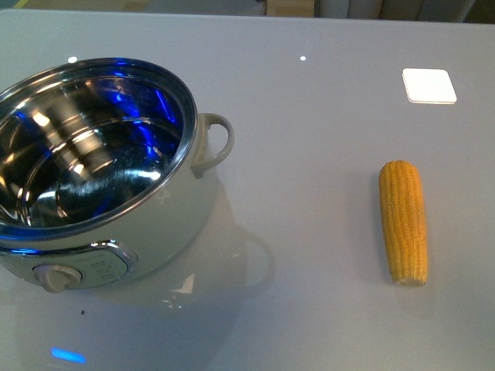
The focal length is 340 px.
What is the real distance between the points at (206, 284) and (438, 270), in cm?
31.0
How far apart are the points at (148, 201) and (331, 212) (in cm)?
25.7
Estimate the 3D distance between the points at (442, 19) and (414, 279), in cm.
100.4
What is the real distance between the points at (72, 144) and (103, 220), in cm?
19.5
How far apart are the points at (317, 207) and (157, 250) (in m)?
0.225
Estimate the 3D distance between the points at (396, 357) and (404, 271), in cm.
8.9
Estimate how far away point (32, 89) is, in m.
0.396
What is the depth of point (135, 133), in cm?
43.2
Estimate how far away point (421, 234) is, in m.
0.388
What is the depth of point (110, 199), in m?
0.409
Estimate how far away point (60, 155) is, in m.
0.432
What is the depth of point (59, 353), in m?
0.658
